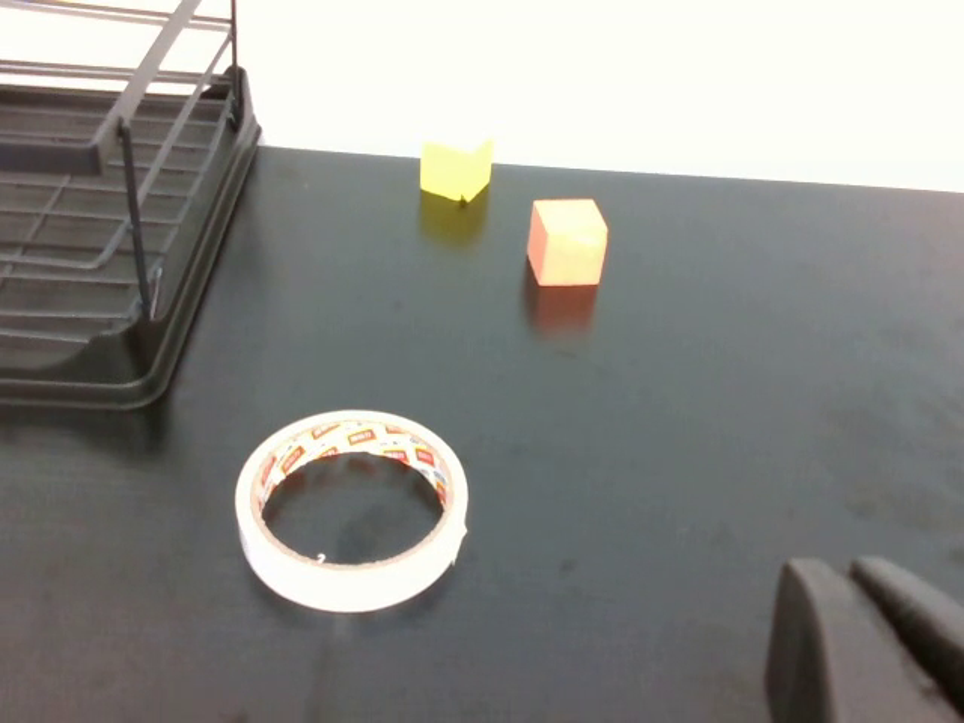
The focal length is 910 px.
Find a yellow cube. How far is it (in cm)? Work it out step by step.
Position in the image: (457, 172)
Opposite edges: (420, 170), (491, 170)
Apparent size = 491 - 420 = 71 px
Physical size ~ 4.9 cm
Depth = focal length * physical size / apparent size = 910 * 4.9 / 71 = 62.8 cm
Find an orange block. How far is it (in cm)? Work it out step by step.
Position in the image: (567, 229)
Opposite edges: (567, 199), (567, 285)
Apparent size = 285 - 199 = 86 px
Physical size ~ 5.1 cm
Depth = focal length * physical size / apparent size = 910 * 5.1 / 86 = 54.0 cm
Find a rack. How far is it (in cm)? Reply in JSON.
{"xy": [85, 204], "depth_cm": 53.9}
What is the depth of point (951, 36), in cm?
64.3
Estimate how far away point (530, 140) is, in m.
0.68
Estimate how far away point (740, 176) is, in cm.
70.1
